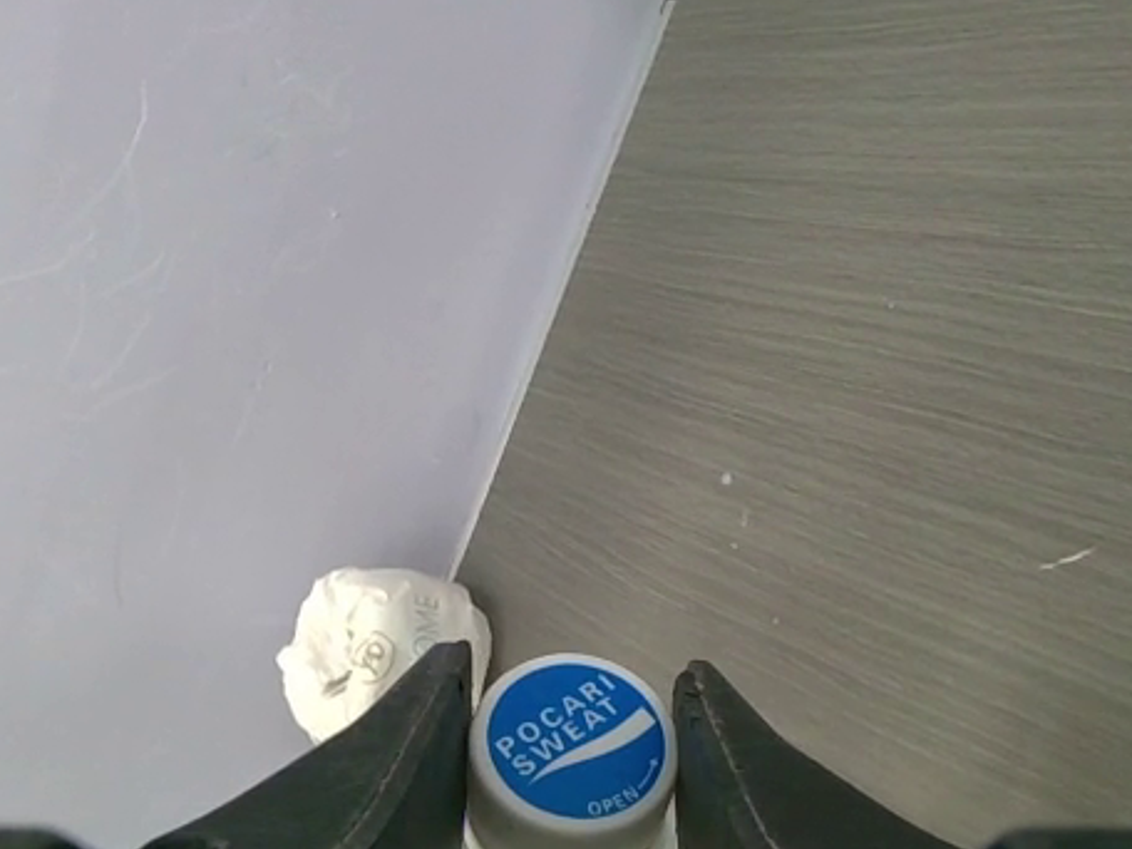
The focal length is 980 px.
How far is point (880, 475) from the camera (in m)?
0.523
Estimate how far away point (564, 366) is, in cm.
72.1
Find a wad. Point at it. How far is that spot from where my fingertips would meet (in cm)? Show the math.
Where the fingertips would meet: pixel (571, 677), depth ≈ 14.9 cm
Wad: pixel (376, 651), depth ≈ 65.8 cm
Forward = object depth - fingertip depth = 65.8 - 14.9 = 50.9 cm
Right of the fingertips ≈ -14.2 cm
Down from the fingertips ≈ 4.4 cm
Total distance = sqrt(forward^2 + right^2 + down^2) = sqrt(50.9^2 + (-14.2)^2 + 4.4^2) = 53.0 cm
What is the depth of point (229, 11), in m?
0.596
